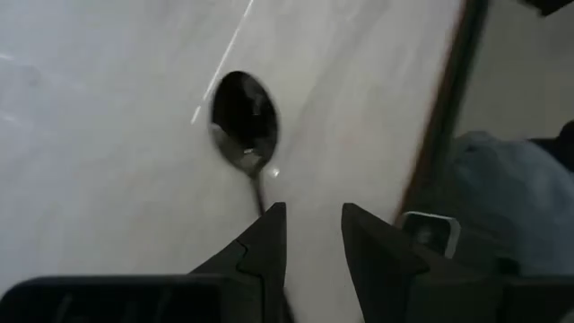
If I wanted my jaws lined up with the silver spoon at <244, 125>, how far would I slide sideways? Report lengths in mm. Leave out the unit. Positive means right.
-36
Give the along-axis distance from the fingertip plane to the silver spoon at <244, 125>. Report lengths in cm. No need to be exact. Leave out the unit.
6
